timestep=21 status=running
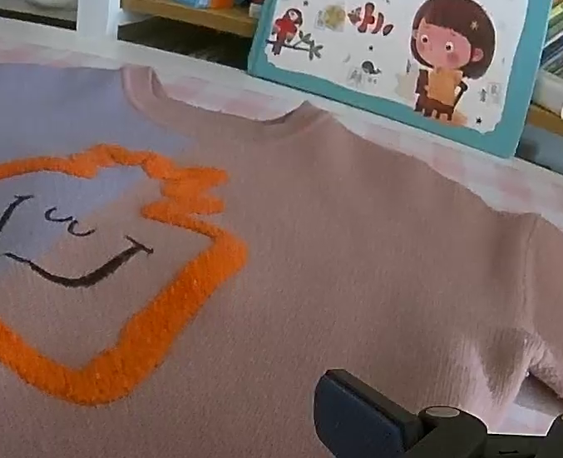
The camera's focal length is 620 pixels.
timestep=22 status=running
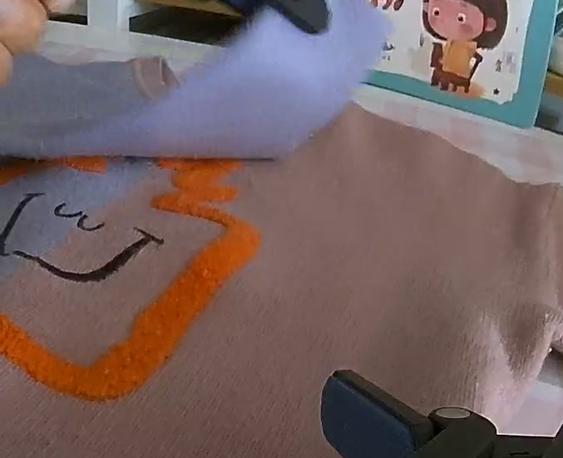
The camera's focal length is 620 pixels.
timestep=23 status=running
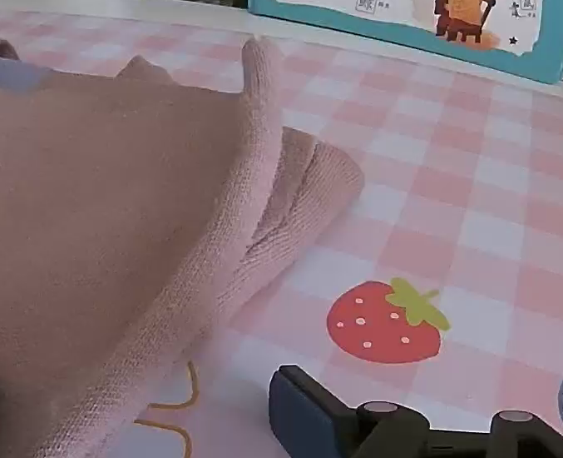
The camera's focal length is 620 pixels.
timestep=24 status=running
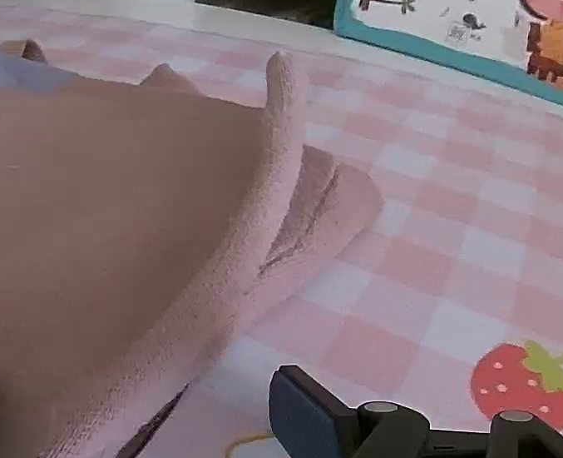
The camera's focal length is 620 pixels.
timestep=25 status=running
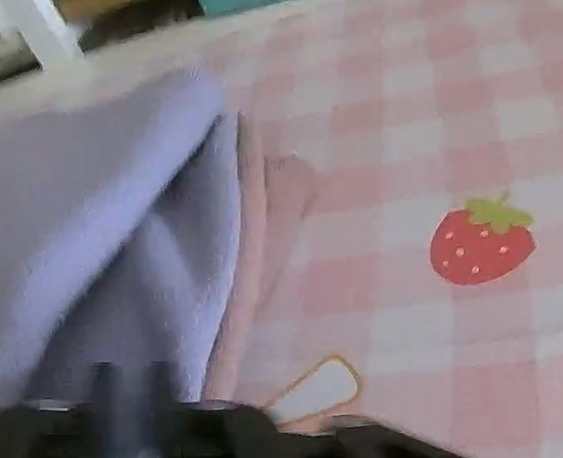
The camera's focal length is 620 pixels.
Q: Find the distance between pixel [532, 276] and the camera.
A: about 7.5 inches
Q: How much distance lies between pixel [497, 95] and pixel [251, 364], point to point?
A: about 6.4 inches
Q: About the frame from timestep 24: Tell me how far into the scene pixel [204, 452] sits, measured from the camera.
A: about 6.0 inches
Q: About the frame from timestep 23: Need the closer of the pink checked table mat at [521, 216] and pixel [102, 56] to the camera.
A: the pink checked table mat at [521, 216]
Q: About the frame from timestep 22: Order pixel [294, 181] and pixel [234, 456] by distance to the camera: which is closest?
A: pixel [234, 456]
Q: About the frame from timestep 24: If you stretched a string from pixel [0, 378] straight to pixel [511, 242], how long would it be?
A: about 7.9 inches
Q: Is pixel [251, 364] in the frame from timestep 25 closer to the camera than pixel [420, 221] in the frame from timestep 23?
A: yep
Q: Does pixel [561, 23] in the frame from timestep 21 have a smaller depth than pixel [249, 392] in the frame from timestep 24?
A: nope
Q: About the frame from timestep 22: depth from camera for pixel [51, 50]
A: about 19.4 inches
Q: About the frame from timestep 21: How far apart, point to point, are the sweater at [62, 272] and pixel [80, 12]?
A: about 17.5 inches
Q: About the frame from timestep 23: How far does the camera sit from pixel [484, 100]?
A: about 13.7 inches
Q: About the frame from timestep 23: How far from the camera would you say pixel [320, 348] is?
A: about 7.3 inches
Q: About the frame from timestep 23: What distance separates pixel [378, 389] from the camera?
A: about 6.9 inches
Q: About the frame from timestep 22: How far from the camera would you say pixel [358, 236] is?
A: about 10.4 inches
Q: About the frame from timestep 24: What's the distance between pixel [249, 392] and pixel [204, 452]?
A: about 0.9 inches
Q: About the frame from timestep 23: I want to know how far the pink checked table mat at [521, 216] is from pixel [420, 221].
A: about 1.9 inches
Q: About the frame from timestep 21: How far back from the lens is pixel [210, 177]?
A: about 12.4 inches
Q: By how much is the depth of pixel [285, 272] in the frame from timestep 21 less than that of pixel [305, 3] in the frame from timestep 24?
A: 10.8 inches
